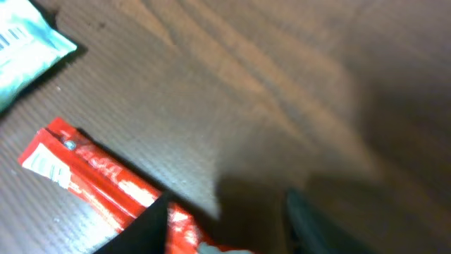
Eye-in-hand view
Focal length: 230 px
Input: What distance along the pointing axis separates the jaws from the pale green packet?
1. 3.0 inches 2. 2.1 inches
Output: 1
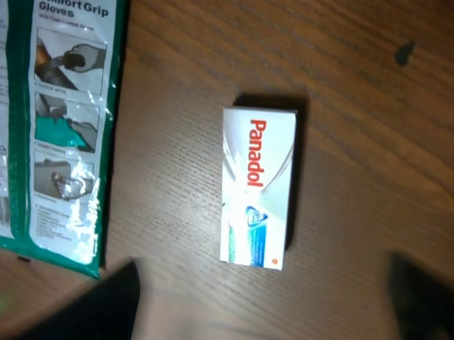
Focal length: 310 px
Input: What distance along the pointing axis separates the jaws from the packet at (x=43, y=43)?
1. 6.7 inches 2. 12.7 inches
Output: 1
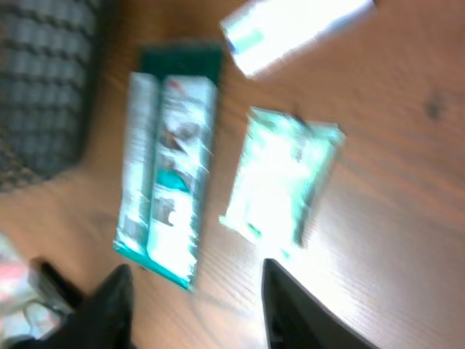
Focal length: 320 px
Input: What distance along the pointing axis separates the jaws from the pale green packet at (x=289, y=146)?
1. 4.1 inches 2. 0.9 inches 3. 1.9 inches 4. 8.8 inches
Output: 4
